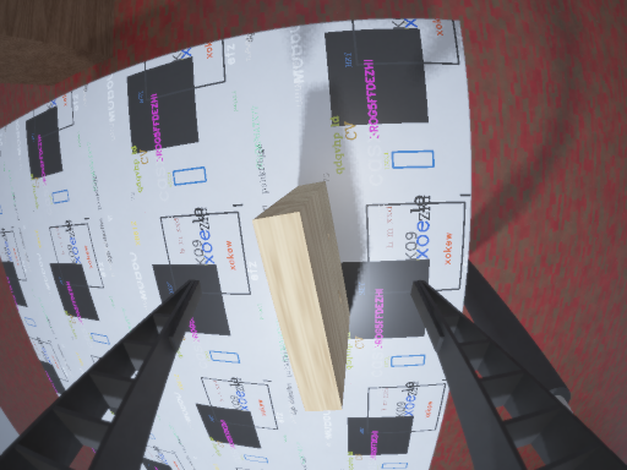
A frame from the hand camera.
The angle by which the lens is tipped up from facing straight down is 18 deg.
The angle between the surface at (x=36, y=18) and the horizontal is 90 deg.
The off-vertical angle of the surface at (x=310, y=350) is 90 deg.
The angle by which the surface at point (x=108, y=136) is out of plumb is 90 deg.
